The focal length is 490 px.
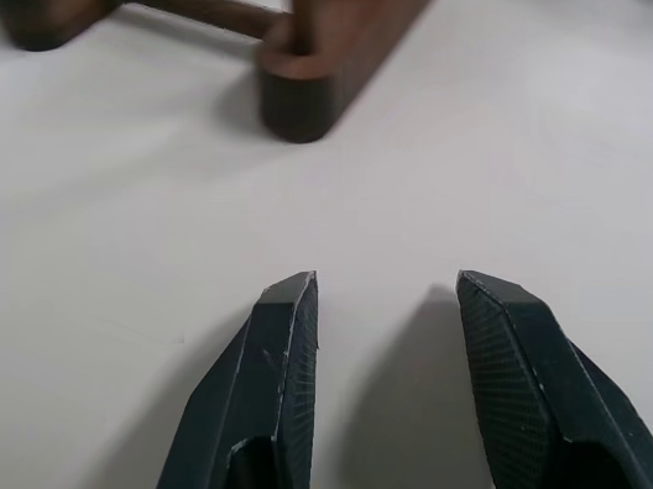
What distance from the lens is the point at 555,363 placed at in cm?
6.7

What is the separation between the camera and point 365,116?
158 millimetres

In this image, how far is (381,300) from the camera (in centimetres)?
11.4

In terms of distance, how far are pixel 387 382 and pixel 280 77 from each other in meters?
0.086

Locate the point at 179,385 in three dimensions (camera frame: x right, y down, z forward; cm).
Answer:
(-3.0, 2.9, 10.1)

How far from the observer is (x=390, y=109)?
0.161 m

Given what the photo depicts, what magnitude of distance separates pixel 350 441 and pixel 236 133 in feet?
0.319

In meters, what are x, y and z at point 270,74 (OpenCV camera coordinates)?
(-0.016, -0.048, 0.137)

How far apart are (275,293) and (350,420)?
0.029 m

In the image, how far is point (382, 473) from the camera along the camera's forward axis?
0.089m

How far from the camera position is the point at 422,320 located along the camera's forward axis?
11.0cm

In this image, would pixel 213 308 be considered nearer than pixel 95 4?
Yes

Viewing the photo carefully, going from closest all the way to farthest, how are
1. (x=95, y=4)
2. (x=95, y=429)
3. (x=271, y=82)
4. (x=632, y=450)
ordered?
(x=632, y=450) → (x=95, y=429) → (x=271, y=82) → (x=95, y=4)

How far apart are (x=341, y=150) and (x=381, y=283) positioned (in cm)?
5.0

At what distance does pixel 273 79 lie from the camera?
137 millimetres

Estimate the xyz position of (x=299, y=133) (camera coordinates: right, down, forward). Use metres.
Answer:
(-0.008, -0.033, 0.147)

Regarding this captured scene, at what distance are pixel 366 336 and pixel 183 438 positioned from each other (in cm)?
5.2

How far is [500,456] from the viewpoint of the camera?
78 mm

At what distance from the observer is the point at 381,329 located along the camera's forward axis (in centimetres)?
10.9

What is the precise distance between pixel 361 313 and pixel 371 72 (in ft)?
0.308

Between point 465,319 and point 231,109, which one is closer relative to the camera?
point 465,319

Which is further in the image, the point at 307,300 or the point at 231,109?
the point at 231,109

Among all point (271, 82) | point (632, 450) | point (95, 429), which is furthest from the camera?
point (271, 82)
